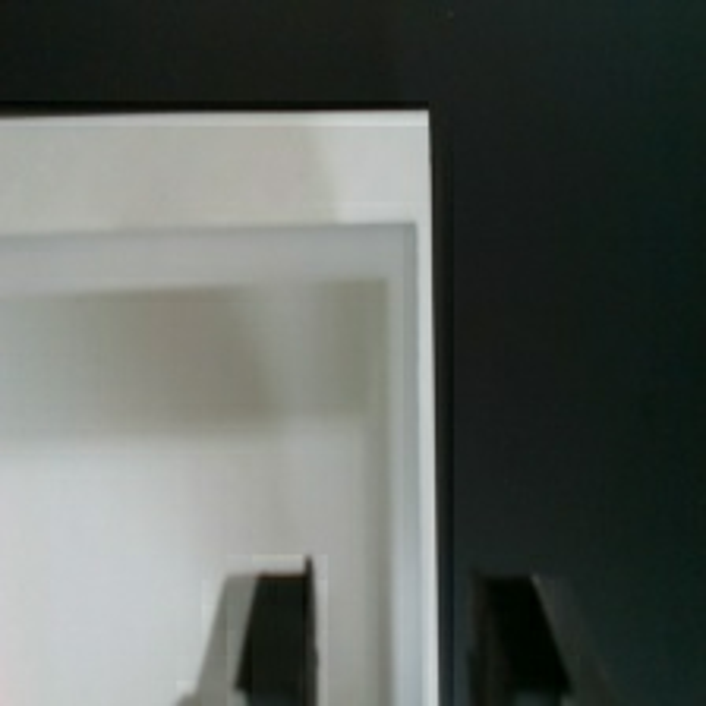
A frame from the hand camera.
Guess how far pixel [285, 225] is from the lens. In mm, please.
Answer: Approximately 152 mm
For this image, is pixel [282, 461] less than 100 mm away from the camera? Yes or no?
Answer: No
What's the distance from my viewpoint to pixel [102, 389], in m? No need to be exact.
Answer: Approximately 0.18 m
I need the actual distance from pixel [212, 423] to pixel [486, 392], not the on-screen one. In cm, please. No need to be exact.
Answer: Approximately 10 cm
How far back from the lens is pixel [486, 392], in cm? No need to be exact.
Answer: Approximately 19 cm
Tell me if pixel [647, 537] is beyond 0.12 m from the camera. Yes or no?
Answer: Yes
